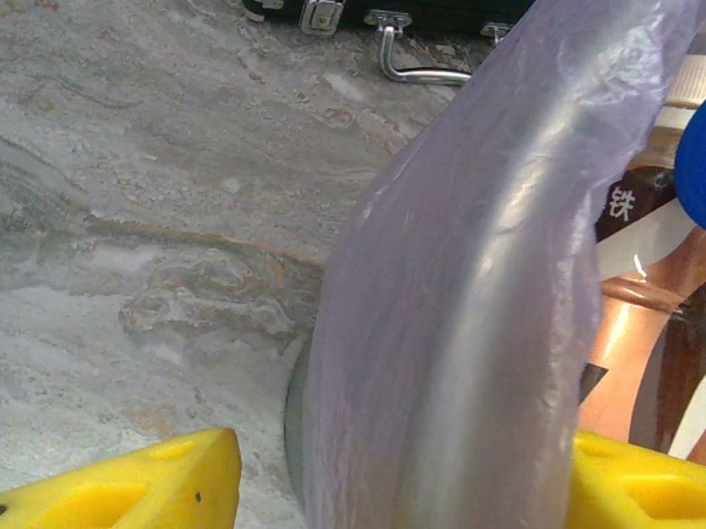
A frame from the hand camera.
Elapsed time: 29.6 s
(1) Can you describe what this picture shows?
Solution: A wrist-camera view shows two yellow gripper fingers around a translucent purple plastic covering, with a brown bottle, a round blue object and a black case with metal fittings on a marbled surface.
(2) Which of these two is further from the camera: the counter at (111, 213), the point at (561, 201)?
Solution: counter at (111, 213)
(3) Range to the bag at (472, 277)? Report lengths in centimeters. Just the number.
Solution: 5.9
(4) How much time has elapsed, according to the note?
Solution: 29.6 s
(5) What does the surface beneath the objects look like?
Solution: It is a grey, marble-patterned surface with swirling veins.
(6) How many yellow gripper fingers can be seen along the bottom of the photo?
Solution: There are two yellow gripper fingers.
